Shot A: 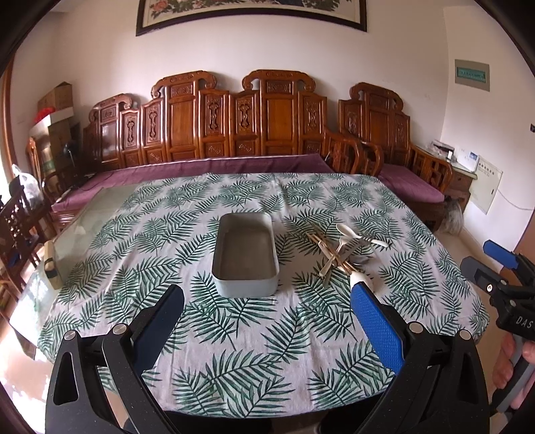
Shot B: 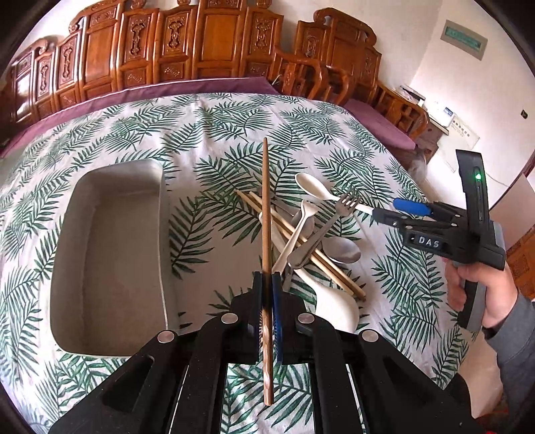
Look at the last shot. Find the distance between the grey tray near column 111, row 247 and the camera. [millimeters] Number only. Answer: 188
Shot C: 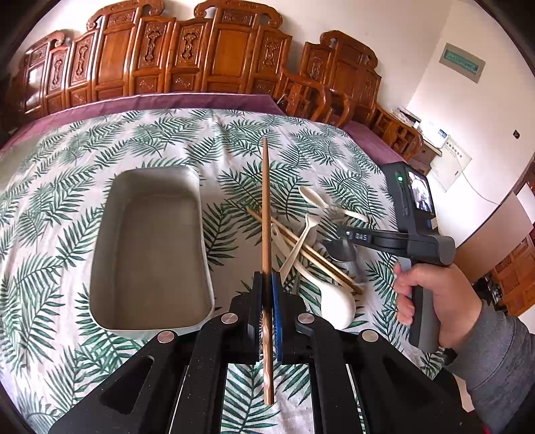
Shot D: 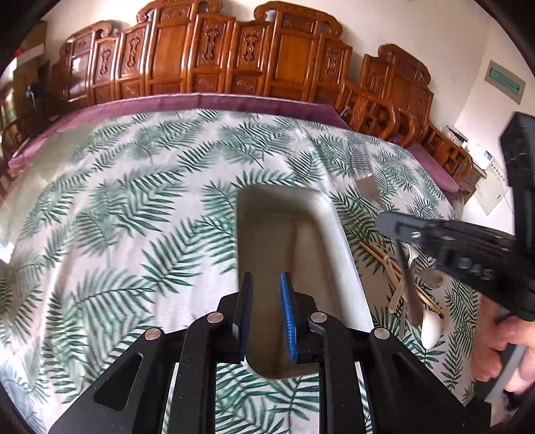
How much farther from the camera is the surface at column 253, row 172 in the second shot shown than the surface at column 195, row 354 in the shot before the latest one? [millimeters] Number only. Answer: 243
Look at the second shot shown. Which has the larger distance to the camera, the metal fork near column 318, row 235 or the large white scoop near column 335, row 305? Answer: metal fork
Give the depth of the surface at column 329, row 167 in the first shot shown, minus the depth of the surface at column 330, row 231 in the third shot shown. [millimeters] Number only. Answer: 876
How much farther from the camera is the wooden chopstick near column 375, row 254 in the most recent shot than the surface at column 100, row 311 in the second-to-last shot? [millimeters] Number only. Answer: 146
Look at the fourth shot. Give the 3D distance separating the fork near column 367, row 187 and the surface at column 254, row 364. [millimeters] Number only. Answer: 196
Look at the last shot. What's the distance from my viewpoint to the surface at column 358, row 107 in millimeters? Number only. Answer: 837
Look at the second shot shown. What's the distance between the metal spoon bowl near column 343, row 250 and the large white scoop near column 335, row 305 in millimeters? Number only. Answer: 79
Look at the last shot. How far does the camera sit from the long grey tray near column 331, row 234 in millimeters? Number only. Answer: 248
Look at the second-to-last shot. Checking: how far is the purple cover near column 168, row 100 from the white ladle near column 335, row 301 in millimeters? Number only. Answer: 1057
